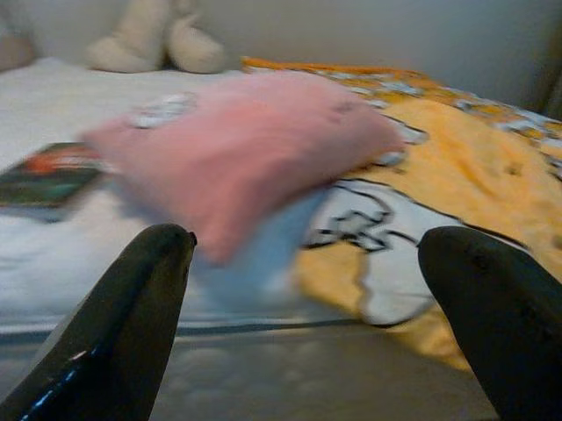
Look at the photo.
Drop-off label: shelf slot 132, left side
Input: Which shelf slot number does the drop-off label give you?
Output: Slot 132
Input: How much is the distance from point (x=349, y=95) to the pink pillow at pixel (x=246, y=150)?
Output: 8.2 inches
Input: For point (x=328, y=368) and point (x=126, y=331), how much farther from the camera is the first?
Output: 14.3 inches
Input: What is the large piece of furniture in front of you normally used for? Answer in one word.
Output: Sleeping
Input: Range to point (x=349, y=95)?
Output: 18.7 inches
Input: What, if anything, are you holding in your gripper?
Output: Nothing is held; the gripper's fingers are apart with nothing gripped between them.
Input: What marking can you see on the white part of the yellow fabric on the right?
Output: It has a cartoon-like drawing in bold black outlines.
